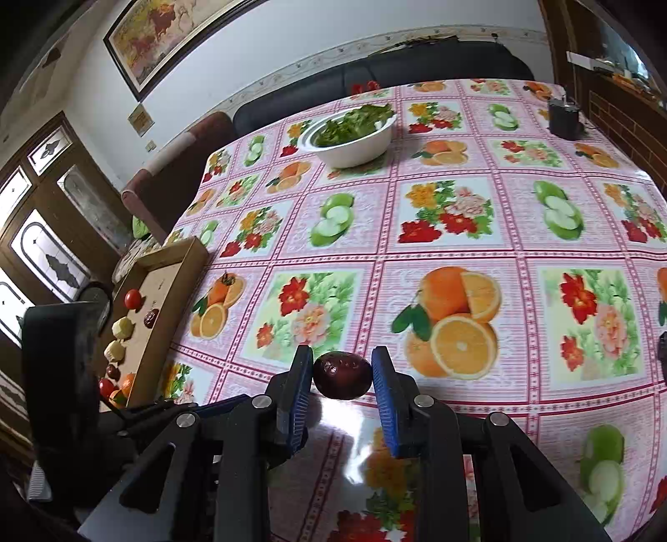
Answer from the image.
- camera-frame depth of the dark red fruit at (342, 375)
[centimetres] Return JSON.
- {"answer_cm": 11.3}
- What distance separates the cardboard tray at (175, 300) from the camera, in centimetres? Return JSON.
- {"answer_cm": 27.8}
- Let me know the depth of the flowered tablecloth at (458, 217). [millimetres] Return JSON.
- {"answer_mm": 220}
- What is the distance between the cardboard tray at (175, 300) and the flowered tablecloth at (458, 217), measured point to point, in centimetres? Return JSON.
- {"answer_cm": 33.8}
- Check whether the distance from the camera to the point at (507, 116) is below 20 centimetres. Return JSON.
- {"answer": false}
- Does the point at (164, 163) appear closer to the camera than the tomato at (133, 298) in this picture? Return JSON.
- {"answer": false}
